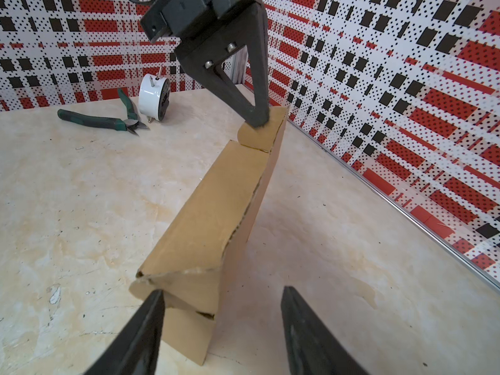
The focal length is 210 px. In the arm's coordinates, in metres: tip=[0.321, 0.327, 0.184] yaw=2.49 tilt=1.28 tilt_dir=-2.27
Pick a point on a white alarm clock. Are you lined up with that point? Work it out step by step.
White alarm clock: pixel (153, 95)
Spot straight below the gripper: (193, 361)
Gap right in the image ≈ -0.118 m
Gap up in the image ≈ 0.392 m
Image right, in the arm's axes = (cos(yaw), sin(yaw)) = (cos(2.49), sin(2.49)) = (-0.795, 0.606)
Image up, in the arm's axes = (-sin(yaw), cos(yaw)) = (-0.606, -0.795)
Move = gap right × image right + gap up × image up = -0.118 × (-0.795, 0.606) + 0.392 × (-0.606, -0.795) = (-0.144, -0.383) m
Goal = tip + move = (0.321, 0.327) + (-0.144, -0.383) = (0.177, -0.056) m
Distance to move = √((-0.144)² + (-0.383)²) = 0.409 m
Lined up (within 0.02 m)? 0.409 ≥ 0.02, so no
